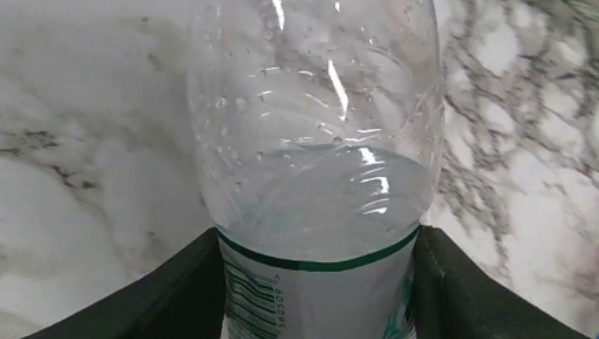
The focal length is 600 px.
1. Estimate the distance from the camera to the spot at pixel 462,223. Tell me briefly.
Looks like 274 millimetres.
2. The spot at pixel 186,122 vs the spot at pixel 513,223: is the first one nearer the camera?
Yes.
3. Distance, the spot at pixel 57,65 to the spot at pixel 513,223? Tell me briefly.
212 millimetres or so.
4. Does the spot at pixel 57,65 fall at a range of less than 310 millimetres from the camera?
Yes.
5. The spot at pixel 509,282 is it farther from camera than the spot at pixel 76,223?
Yes.
6. What is the distance between the camera and the spot at pixel 36,276? Answer in a sentence.
The depth is 213 millimetres.
